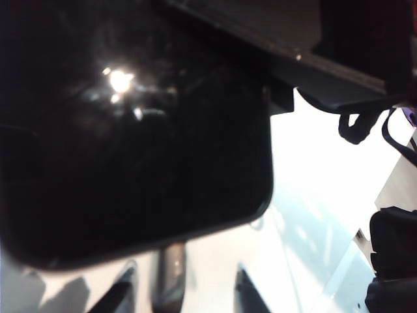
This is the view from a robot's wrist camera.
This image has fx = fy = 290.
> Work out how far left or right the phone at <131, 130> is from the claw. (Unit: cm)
1.2 centimetres left
